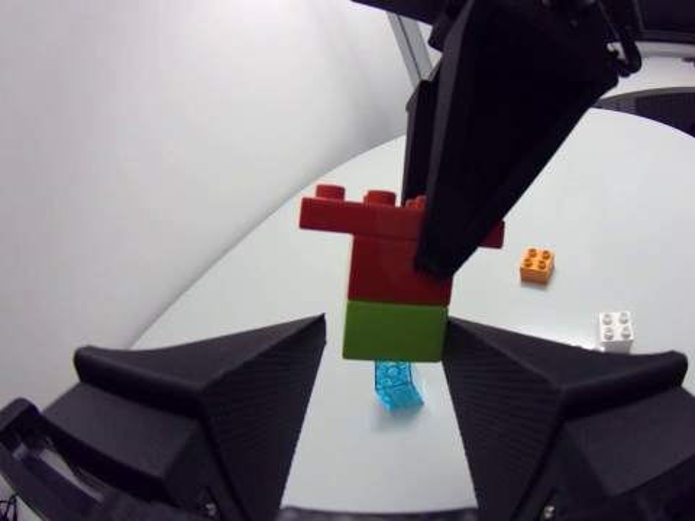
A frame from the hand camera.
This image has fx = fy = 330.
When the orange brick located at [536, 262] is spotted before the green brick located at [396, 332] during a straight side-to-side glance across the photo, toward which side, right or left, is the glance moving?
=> Left.
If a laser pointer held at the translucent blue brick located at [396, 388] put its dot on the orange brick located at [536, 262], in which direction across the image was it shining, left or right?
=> Right.
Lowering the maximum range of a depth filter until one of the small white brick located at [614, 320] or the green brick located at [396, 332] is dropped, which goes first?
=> The small white brick.
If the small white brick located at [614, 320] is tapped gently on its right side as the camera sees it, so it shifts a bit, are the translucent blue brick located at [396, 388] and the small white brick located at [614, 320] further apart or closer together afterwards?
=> Closer together.
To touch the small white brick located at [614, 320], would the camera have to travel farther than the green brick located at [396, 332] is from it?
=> Yes.
